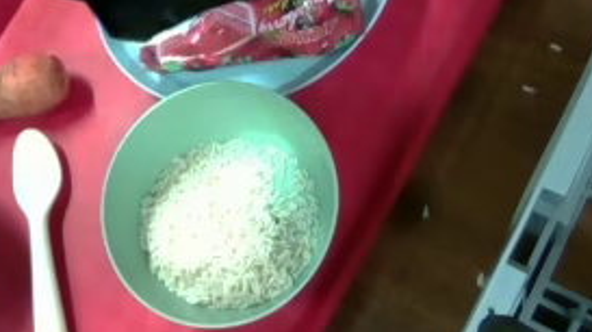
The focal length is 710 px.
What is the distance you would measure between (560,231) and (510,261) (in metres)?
0.068

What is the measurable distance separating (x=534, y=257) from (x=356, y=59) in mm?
164

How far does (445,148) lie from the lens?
1.211 feet

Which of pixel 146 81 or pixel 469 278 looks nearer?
pixel 469 278

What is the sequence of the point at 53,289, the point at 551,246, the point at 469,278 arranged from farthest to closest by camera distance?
the point at 53,289
the point at 469,278
the point at 551,246

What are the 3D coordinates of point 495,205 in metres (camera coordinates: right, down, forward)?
(0.092, 0.017, 0.357)

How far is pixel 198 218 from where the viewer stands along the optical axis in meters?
0.366

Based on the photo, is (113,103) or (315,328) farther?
(113,103)

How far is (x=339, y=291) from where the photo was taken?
0.346m

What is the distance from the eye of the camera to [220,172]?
37.4 cm

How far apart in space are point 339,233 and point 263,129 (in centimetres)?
6.4

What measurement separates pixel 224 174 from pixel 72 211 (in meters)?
0.101

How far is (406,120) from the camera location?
0.374 metres

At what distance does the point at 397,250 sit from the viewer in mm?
361

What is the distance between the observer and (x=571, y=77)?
0.365 metres

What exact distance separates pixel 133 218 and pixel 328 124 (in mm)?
115

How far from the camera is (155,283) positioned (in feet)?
1.159

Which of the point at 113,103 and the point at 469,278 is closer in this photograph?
the point at 469,278

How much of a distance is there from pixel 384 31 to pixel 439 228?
0.109 meters

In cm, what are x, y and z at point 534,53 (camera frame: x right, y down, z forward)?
(11.7, -5.8, 37.2)

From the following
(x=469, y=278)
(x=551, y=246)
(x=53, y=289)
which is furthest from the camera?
(x=53, y=289)

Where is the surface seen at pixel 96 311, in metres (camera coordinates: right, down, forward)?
(-0.110, 0.080, 0.385)

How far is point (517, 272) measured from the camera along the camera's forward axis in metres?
0.251
